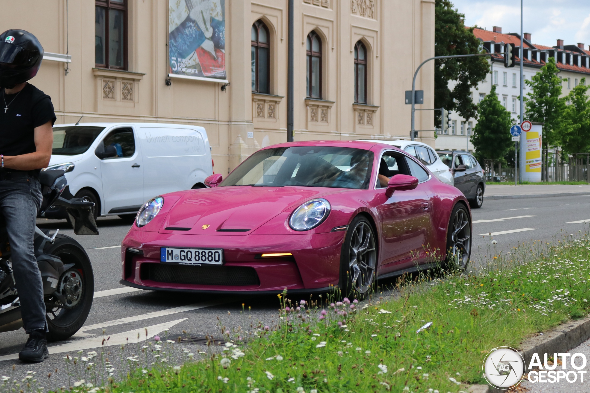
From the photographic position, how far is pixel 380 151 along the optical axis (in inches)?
296

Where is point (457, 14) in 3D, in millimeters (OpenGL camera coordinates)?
(11013, 12365, -53688)

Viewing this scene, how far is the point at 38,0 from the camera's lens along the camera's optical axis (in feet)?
69.1

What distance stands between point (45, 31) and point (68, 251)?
1792 centimetres

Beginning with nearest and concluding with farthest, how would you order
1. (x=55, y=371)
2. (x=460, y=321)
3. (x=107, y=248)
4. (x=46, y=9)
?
(x=55, y=371) → (x=460, y=321) → (x=107, y=248) → (x=46, y=9)

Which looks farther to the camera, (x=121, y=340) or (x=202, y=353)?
(x=121, y=340)

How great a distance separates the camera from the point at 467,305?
17.6 feet

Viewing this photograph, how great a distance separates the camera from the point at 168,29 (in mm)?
25156

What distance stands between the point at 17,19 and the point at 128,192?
28.3 feet

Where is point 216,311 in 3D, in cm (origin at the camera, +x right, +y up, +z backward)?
(-59, -86, -593)

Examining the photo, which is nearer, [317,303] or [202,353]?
[202,353]

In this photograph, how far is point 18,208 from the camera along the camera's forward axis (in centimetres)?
425

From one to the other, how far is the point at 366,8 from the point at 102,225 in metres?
23.3

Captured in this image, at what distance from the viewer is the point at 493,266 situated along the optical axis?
7230mm

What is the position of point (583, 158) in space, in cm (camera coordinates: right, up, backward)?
(1965, 262, -5388)

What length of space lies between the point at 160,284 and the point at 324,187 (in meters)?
1.69

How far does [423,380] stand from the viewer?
3.53 m

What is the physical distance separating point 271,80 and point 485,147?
44607 millimetres

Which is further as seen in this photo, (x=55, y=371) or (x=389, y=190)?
(x=389, y=190)

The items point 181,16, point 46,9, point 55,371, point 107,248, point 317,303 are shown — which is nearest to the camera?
point 55,371

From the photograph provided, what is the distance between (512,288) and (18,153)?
373 centimetres

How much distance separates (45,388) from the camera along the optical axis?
3.64 m

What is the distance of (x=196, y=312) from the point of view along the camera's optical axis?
5.89 m
